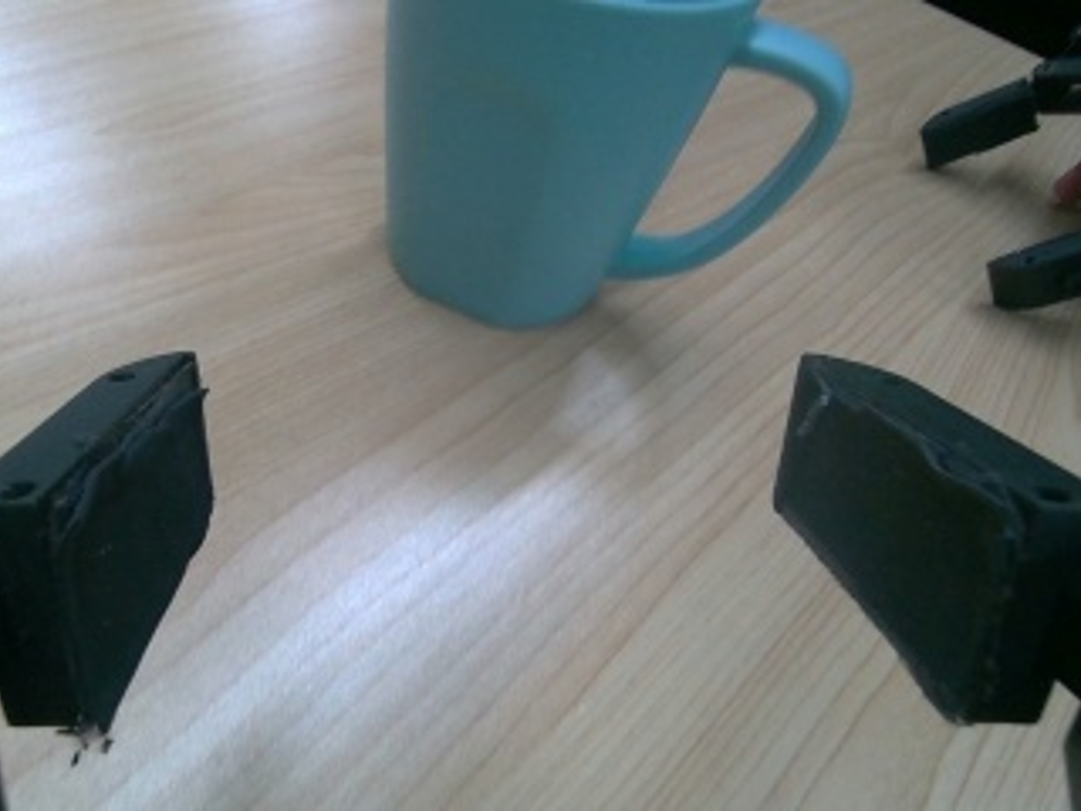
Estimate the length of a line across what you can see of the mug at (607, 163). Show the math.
Actual size ≈ 10.9 cm
Edges: (386, 163), (819, 163)
Size in pixels = 819 - 386 = 433 px
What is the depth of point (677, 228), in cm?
27.0
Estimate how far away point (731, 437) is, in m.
0.212
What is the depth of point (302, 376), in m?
0.201
